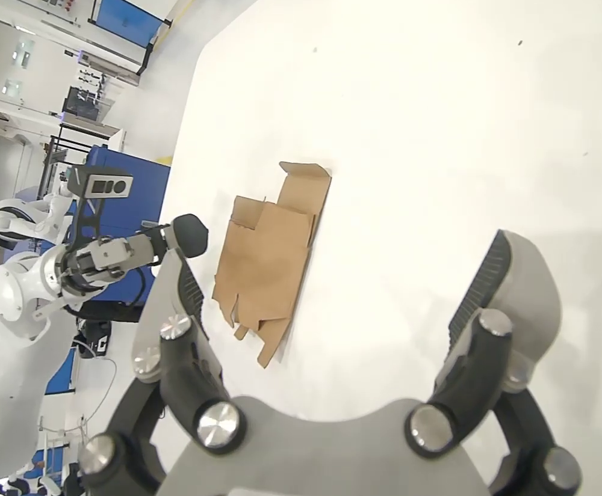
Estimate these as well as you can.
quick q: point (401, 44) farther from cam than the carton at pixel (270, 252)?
No
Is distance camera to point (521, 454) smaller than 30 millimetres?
No
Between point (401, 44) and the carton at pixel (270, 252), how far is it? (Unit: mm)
255 millimetres
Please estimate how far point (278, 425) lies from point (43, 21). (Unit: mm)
6093 millimetres
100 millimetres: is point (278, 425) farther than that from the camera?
No
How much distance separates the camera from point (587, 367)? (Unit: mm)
140 millimetres
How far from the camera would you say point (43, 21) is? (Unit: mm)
3774 millimetres
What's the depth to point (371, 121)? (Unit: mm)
273 millimetres
